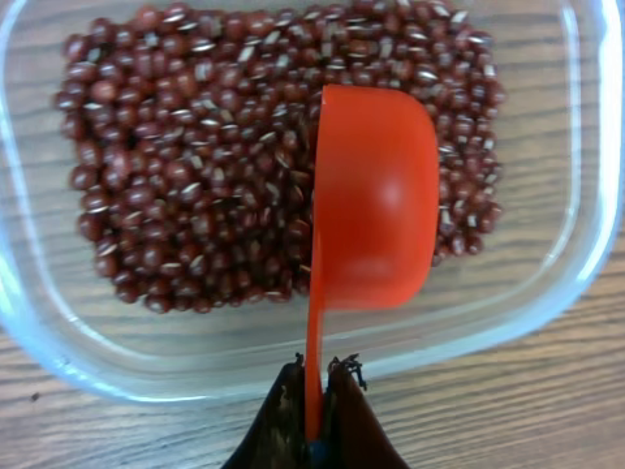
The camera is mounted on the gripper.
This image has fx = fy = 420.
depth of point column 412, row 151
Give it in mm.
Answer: About 94 mm.
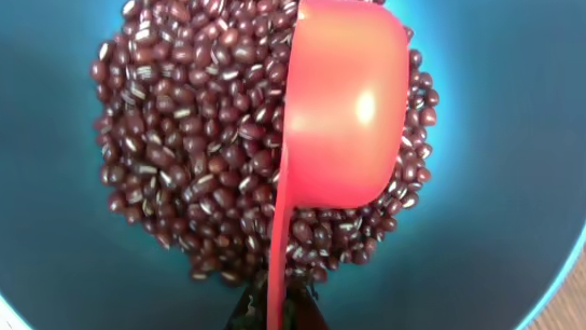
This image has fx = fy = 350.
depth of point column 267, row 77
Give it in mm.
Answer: About 127 mm.
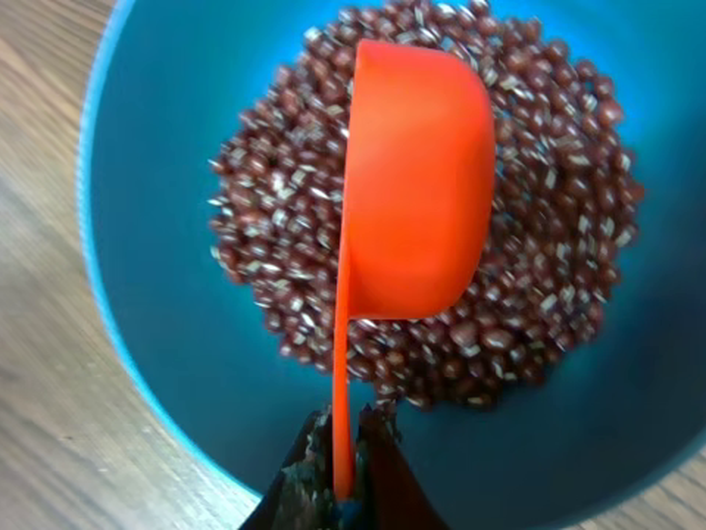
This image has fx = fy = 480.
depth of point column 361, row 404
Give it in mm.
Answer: About 152 mm.
